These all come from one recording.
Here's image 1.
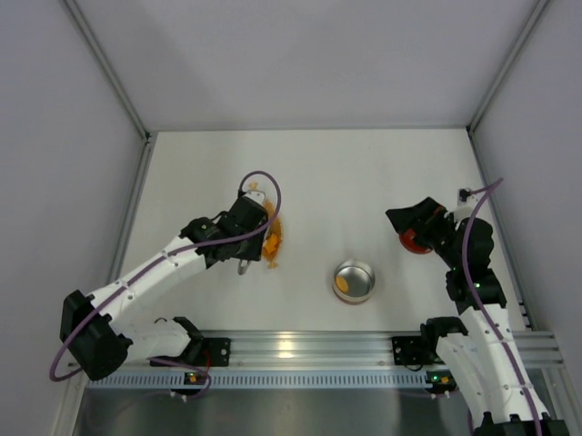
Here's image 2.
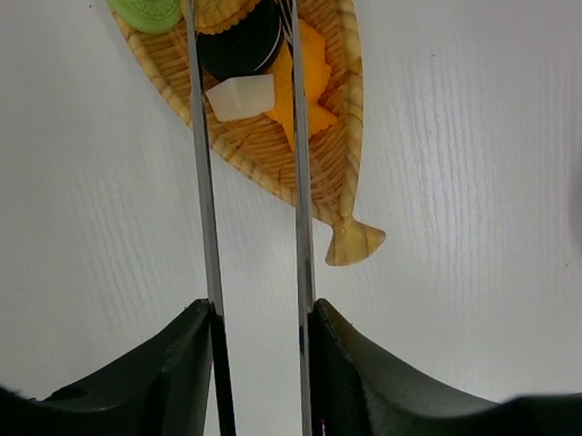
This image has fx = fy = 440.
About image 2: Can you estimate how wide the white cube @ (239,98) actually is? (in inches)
~0.8 in
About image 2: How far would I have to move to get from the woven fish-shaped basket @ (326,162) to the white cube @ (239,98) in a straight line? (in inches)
~2.2 in
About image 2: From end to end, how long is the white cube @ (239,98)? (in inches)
~1.3 in
